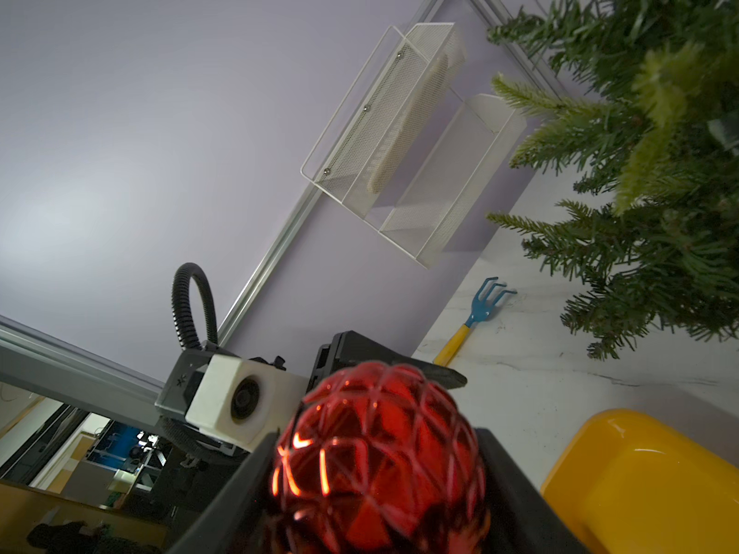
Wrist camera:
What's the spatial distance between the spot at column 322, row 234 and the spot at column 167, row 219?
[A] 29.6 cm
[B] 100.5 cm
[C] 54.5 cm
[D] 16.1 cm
A
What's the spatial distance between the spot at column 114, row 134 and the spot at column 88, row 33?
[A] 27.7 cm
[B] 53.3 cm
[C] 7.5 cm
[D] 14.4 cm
D
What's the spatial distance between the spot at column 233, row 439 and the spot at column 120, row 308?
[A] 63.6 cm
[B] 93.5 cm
A
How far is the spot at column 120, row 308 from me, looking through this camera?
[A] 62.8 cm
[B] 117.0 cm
A
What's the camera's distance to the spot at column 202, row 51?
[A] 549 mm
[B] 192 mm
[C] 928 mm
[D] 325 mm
A
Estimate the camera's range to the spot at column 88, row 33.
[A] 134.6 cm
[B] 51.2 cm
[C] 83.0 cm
B
